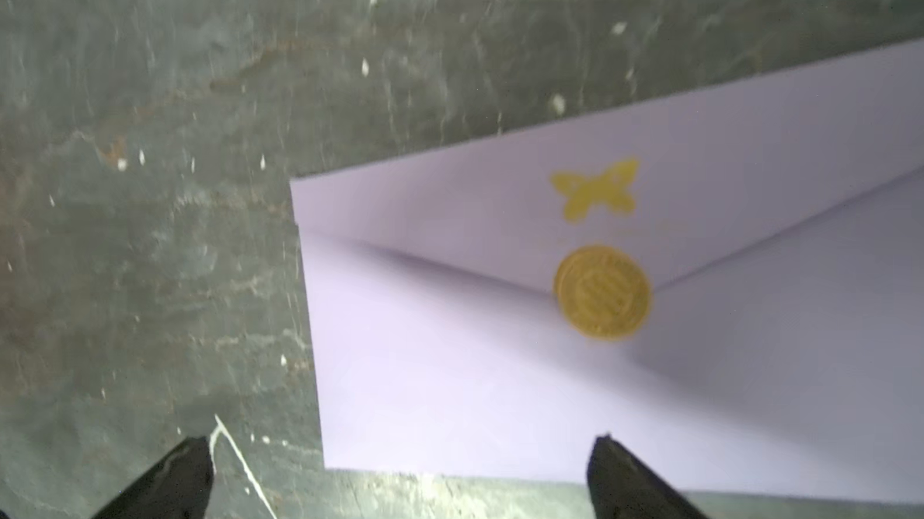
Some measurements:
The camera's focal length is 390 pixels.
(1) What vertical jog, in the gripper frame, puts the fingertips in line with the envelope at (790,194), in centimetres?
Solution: 4.8 centimetres up
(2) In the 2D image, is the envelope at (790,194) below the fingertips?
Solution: No
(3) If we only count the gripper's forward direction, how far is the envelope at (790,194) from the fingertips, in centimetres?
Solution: 4.0 centimetres
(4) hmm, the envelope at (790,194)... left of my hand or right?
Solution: Right
